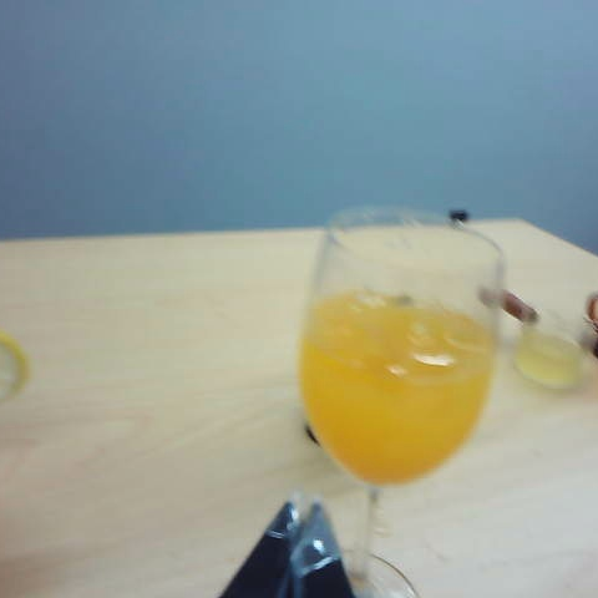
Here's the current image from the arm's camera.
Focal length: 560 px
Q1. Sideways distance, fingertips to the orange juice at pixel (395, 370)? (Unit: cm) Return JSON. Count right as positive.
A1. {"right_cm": 2.2}

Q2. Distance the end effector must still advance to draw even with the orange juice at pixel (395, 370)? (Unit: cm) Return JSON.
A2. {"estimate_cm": 8.9}

